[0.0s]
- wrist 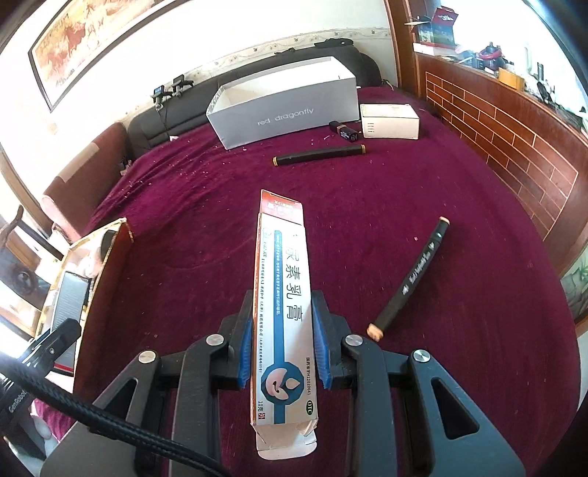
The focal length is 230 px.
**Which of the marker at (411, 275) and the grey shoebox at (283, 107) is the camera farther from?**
Between the marker at (411, 275) and the grey shoebox at (283, 107), the greater distance from the camera belongs to the grey shoebox.

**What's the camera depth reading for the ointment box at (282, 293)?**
The scene depth at the ointment box at (282, 293) is 0.105 m.

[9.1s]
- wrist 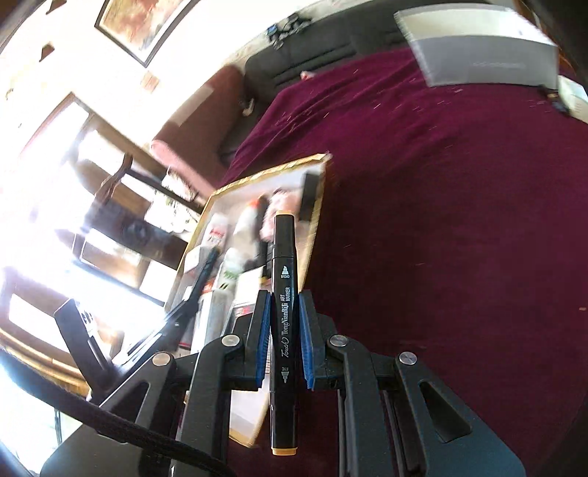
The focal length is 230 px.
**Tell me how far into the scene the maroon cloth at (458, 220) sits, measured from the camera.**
From the look of it, the maroon cloth at (458, 220) is 0.156 m from the camera.

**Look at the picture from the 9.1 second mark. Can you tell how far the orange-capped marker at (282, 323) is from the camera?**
The orange-capped marker at (282, 323) appears at a camera distance of 0.104 m.

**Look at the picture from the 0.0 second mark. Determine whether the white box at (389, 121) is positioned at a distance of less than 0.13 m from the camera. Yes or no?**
no

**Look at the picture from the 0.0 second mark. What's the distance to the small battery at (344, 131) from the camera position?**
Seen from the camera, the small battery at (344, 131) lies at a depth of 0.340 m.

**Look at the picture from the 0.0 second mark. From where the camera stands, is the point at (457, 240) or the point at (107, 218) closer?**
Between the point at (107, 218) and the point at (457, 240), the nearer to the camera turns out to be the point at (457, 240).

